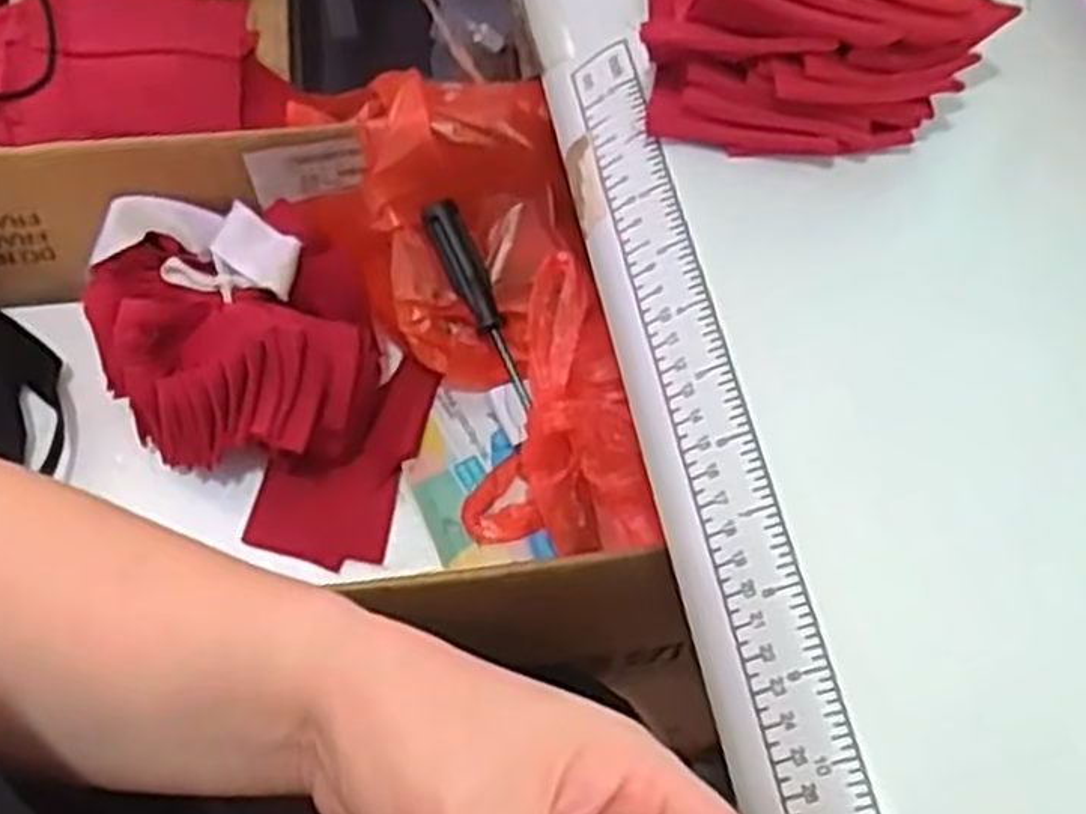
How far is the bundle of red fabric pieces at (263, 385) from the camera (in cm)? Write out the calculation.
Edge pixels: (105, 217), (396, 503)
Real size ≈ 25.4 cm
Apparent size = √((396 - 105)² + (503 - 217)²) = 408 px
Focal length ≈ 1080 px
Distance from the camera = focal length × real size / apparent size = 1080 × 25.4 / 408 = 67.2 cm
